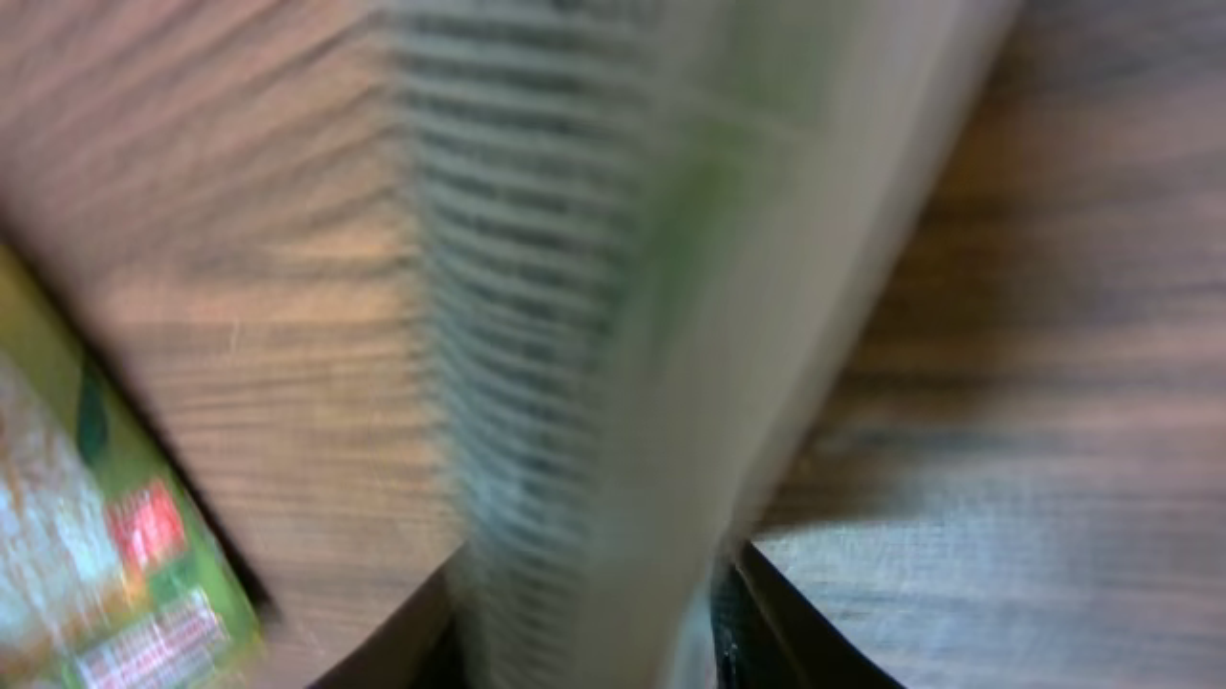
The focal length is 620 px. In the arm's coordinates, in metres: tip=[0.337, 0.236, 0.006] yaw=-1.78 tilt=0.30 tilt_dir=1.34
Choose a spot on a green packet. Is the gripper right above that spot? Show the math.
Green packet: pixel (125, 605)
Going straight down, the gripper lands at: (619, 536)
Error right in the image ≈ -0.107 m
Error up in the image ≈ -0.038 m
Image right, in the arm's axes = (cos(yaw), sin(yaw)) = (cos(-1.78), sin(-1.78)) = (-0.208, -0.978)
Image up, in the arm's axes = (-sin(yaw), cos(yaw)) = (0.978, -0.208)
Move = error right × image right + error up × image up = -0.107 × (-0.208, -0.978) + (-0.038) × (0.978, -0.208) = (-0.015, 0.113) m
Goal = tip + move = (0.337, 0.236) + (-0.015, 0.113) = (0.322, 0.349) m
Length of the move = √((-0.015)² + 0.113²) = 0.114 m
Lined up (within 0.02 m)? 0.114 ≥ 0.02, so no
